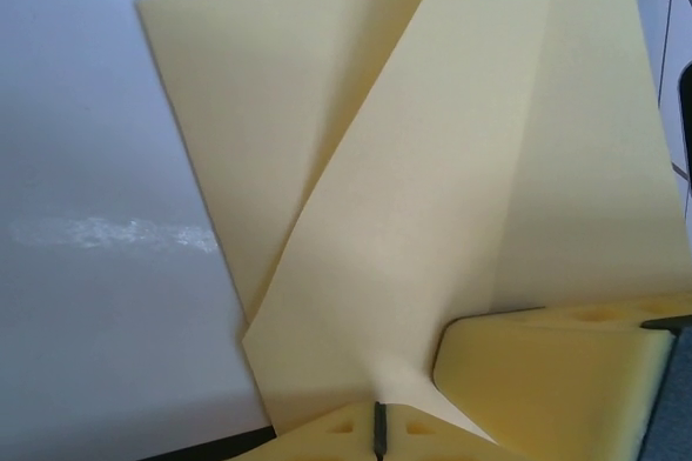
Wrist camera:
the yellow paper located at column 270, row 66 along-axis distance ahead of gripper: 1.5 cm.
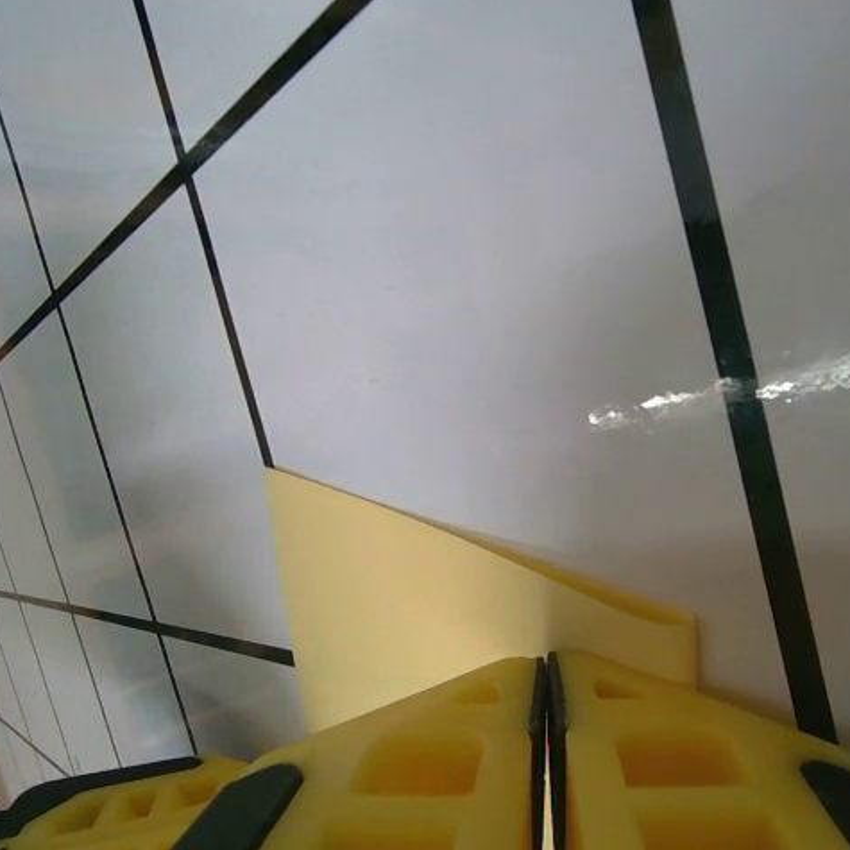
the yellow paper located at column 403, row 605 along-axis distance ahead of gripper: 2.4 cm.
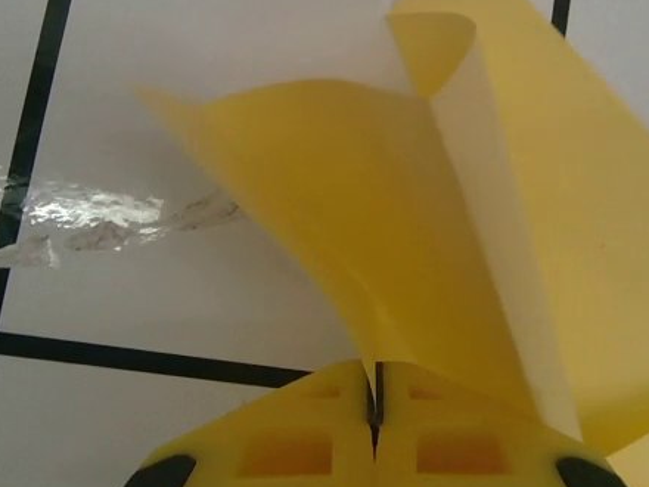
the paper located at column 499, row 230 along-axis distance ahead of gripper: 3.5 cm.
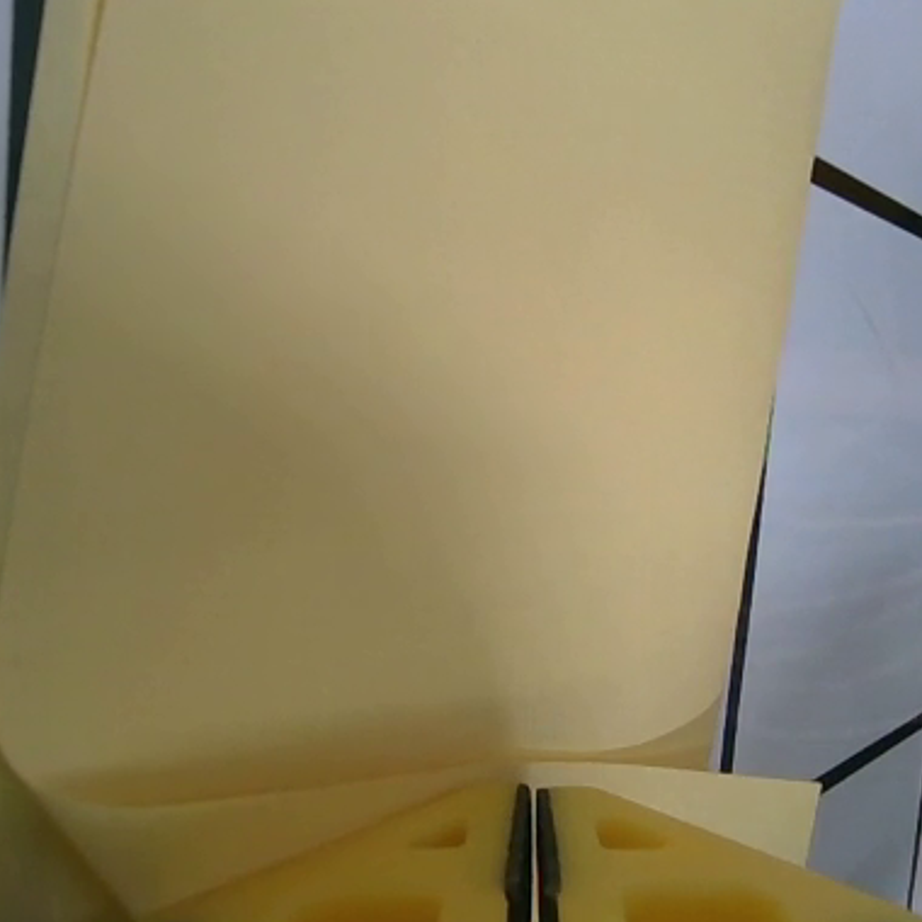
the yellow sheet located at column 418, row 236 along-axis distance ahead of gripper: 1.4 cm.
